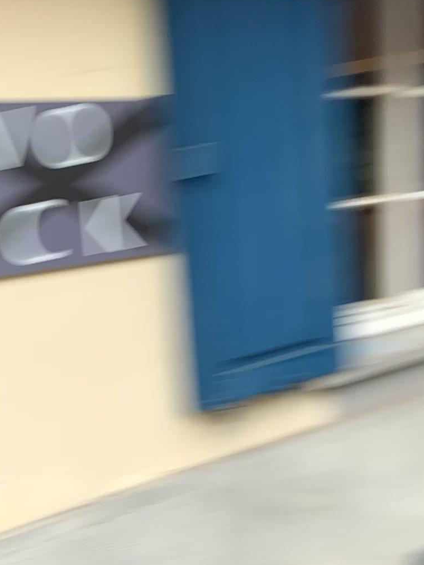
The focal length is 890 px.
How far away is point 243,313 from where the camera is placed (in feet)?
7.99

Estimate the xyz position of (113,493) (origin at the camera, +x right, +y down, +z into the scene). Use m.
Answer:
(-0.25, 0.53, 2.23)

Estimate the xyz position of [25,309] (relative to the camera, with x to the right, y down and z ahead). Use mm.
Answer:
(-430, 62, 2042)

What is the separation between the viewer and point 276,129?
2.48 m

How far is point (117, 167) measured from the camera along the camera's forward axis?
217 centimetres

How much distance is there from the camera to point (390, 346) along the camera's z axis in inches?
118

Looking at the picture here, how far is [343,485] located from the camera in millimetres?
2800

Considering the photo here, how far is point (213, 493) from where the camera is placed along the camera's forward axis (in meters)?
2.43

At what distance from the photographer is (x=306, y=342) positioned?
2.61 meters

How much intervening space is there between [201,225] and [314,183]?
0.44 meters

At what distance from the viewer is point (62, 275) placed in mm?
2099

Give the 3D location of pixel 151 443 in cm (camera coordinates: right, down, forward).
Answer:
(-16, 42, 231)

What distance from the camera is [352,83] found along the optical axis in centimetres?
308
